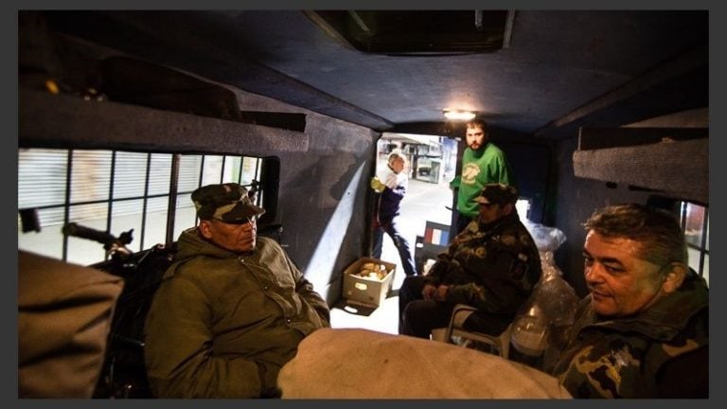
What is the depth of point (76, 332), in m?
0.829
